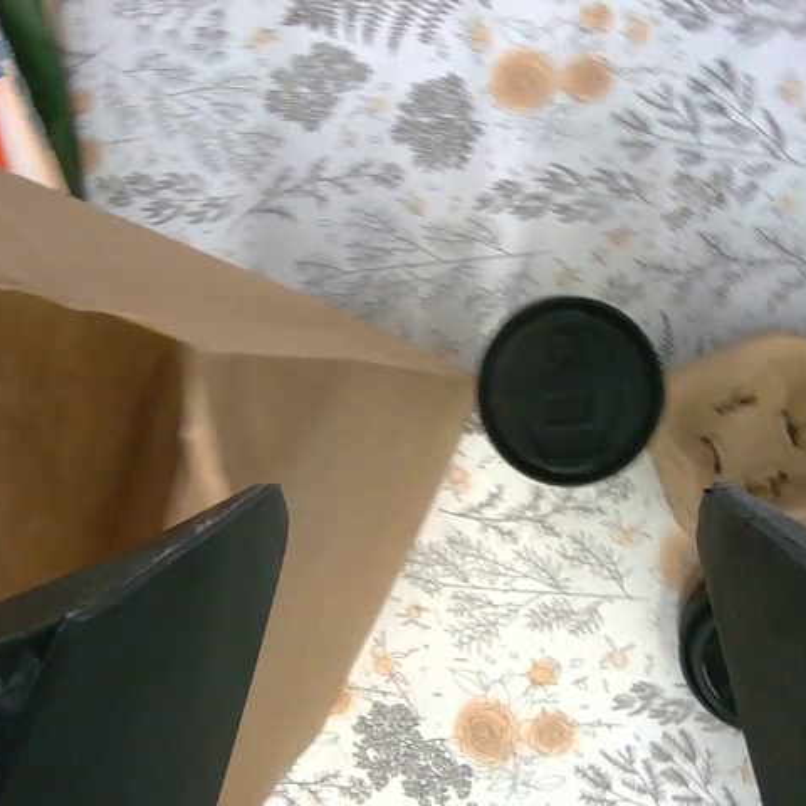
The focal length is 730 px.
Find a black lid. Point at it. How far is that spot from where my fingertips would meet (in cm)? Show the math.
Where the fingertips would meet: pixel (488, 501), depth ~ 14.9 cm
Black lid: pixel (571, 373), depth ~ 32.8 cm
Ahead = object depth - fingertip depth = 32.8 - 14.9 = 17.9 cm
Right of the fingertips ~ 3.7 cm
Down from the fingertips ~ -3.5 cm
Distance = sqrt(ahead**2 + right**2 + down**2) = sqrt(17.9**2 + 3.7**2 + (-3.5)**2) = 18.6 cm
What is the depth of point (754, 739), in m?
0.118
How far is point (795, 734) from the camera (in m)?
0.102
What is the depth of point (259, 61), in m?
0.490
